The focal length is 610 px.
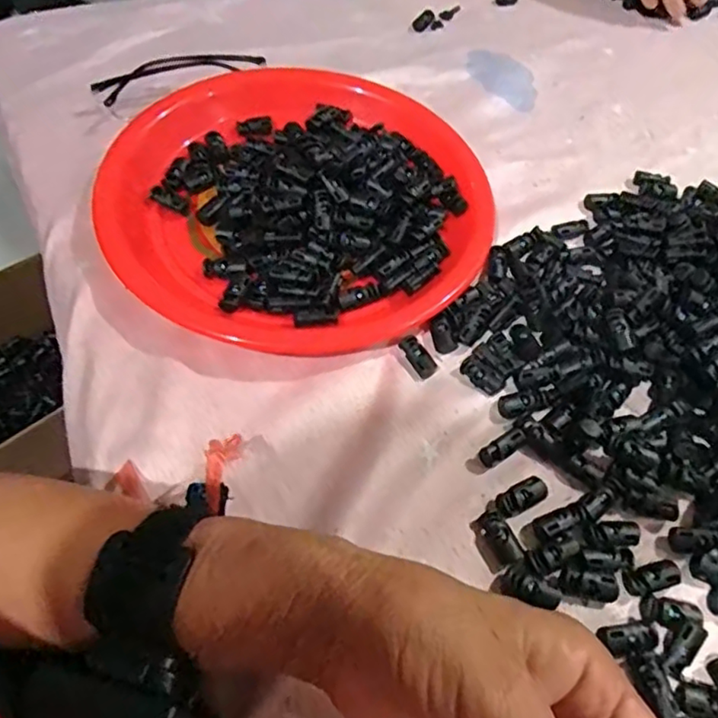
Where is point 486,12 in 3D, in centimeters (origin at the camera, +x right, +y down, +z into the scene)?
(12.7, -34.6, 59.0)

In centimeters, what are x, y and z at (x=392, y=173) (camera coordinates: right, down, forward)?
(2.4, -12.9, 41.9)

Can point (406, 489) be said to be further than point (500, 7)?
No

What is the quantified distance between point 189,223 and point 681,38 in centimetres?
54.8

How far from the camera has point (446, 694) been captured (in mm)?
186

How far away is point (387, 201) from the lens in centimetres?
40.9

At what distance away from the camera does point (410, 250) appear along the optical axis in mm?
403

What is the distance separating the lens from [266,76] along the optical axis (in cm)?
47.7

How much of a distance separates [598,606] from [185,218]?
34.2cm

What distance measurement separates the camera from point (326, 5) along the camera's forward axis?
0.572 meters

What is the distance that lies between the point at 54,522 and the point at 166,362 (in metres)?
0.123

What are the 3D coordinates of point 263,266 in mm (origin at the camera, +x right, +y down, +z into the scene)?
(-60, -60, 388)

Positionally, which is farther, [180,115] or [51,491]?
[180,115]

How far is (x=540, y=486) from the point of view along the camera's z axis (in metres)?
0.329

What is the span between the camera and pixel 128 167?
414 millimetres

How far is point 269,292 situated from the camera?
0.379 m

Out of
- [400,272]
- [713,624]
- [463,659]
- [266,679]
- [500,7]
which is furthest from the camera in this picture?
[500,7]

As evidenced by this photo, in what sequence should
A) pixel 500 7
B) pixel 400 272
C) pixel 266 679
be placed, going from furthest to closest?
pixel 500 7 → pixel 400 272 → pixel 266 679

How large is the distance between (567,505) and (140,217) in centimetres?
32.3

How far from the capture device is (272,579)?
226 mm

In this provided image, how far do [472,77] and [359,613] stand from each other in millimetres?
480

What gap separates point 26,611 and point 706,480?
33.5 centimetres

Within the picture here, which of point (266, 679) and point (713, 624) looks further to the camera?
point (713, 624)
